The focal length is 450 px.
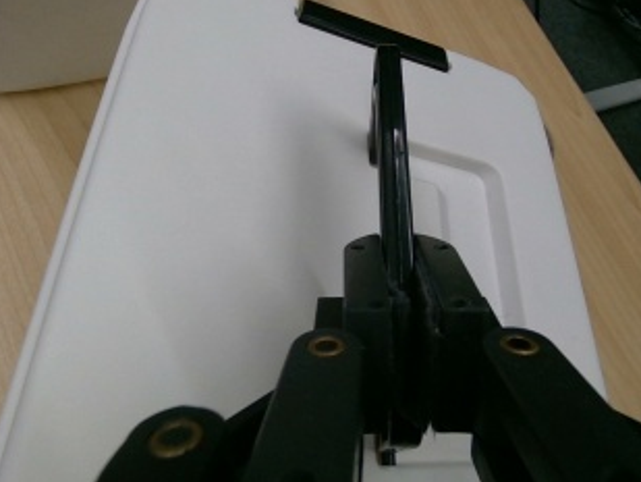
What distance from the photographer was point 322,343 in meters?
0.074

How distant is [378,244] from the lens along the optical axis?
11.4 cm

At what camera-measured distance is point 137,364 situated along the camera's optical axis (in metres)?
0.141

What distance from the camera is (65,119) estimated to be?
0.257 metres

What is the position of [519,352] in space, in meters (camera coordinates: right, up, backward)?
(0.031, -0.017, -0.068)

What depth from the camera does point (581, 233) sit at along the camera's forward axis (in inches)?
12.51

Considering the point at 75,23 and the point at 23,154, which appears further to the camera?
the point at 23,154

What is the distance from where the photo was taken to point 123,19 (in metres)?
0.231

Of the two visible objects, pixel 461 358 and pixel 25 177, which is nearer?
pixel 461 358

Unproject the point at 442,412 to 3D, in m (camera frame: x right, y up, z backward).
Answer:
(0.022, -0.031, -0.079)

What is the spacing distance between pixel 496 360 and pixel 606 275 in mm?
304

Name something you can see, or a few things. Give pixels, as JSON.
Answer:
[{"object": "lid", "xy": [231, 231]}, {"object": "black handle", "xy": [395, 148]}]

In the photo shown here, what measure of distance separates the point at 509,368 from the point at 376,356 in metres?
0.023

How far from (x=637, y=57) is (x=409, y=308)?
1.820 meters

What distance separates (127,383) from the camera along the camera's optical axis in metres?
0.136

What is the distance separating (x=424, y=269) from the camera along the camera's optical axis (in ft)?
0.309

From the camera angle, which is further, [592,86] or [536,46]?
[592,86]
